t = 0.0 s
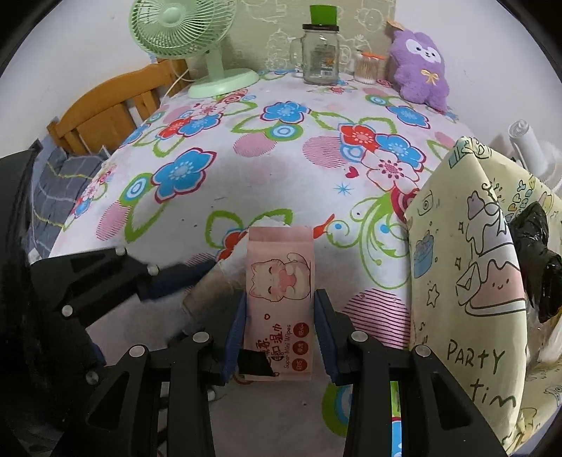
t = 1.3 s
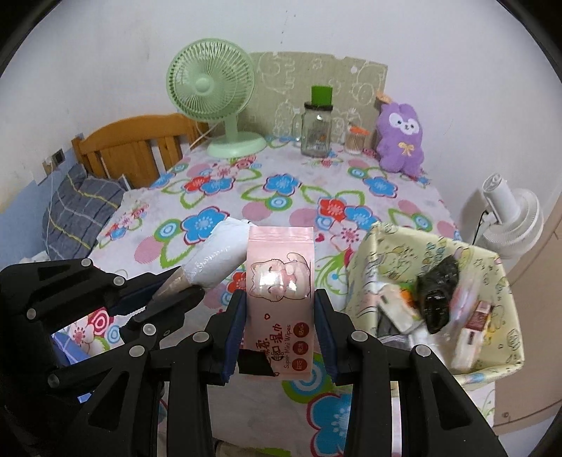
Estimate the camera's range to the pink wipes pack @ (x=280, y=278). 0.118m
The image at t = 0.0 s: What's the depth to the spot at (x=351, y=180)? 0.200m
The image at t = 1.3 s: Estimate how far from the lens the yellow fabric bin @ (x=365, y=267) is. 0.175m
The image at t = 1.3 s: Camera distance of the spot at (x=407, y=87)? 0.420m
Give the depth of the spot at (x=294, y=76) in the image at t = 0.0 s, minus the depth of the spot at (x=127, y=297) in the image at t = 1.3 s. 0.304m
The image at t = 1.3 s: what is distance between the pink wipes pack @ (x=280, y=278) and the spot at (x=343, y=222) 0.261m
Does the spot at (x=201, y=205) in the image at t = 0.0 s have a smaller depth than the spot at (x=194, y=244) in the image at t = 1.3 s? yes
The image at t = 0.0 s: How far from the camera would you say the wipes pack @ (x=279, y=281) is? 0.118m
